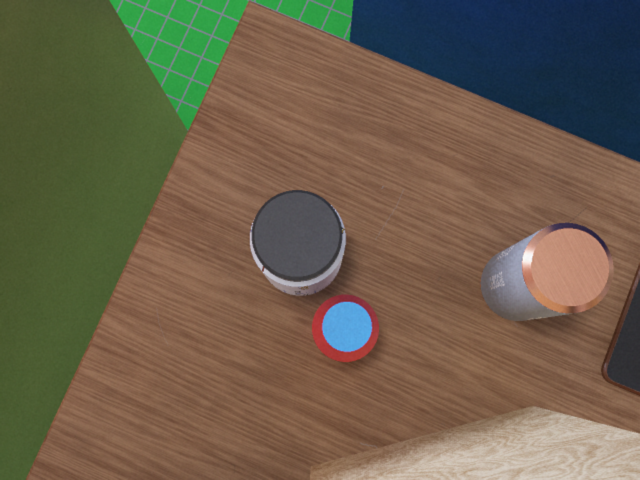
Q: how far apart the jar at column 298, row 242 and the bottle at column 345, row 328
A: Somewhere around 5.9 centimetres.
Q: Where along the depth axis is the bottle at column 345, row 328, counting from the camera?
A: It's 50.3 centimetres away.
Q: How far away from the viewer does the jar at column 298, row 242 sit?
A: 50.1 centimetres, roughly.
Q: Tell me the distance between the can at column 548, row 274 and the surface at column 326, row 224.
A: Somewhere around 13.3 centimetres.
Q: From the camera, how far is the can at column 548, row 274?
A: Maybe 47.7 centimetres.
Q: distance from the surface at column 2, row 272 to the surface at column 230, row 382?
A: roughly 36.9 centimetres
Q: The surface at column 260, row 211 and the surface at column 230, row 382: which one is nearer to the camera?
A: The surface at column 260, row 211 is closer to the camera.
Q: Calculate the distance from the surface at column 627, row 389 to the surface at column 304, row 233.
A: roughly 27.1 centimetres
